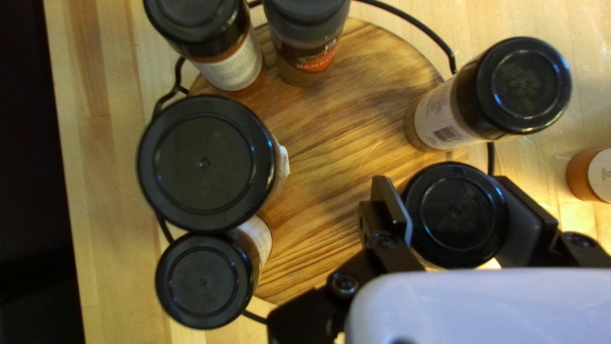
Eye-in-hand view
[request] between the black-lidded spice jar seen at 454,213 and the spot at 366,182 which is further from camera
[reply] The spot at 366,182 sits farther back.
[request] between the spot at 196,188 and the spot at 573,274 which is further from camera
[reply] The spot at 196,188 sits farther back.
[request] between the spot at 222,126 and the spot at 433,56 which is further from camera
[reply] The spot at 433,56 sits farther back.
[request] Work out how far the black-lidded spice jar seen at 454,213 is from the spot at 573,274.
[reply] About 6.1 centimeters.
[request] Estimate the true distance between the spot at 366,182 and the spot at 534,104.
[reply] Estimated: 12.1 centimeters.
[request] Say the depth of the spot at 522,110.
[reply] Maybe 14.9 centimeters.
